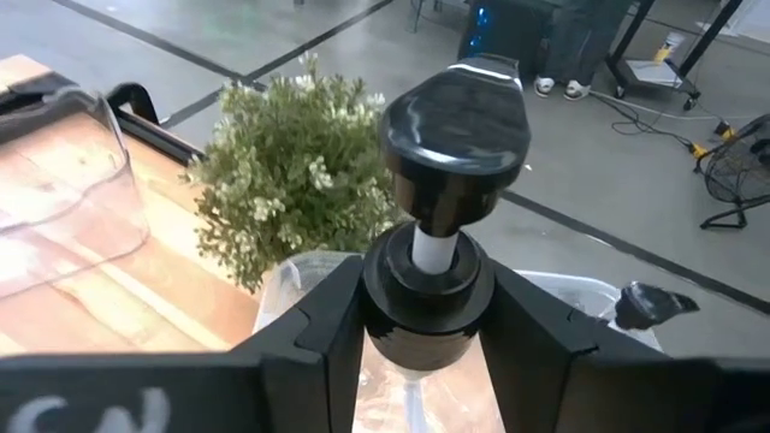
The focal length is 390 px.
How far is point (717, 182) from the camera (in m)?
2.111
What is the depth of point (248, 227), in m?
0.264
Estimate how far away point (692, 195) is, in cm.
211.9
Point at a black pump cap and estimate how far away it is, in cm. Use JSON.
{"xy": [455, 136], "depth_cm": 6.5}
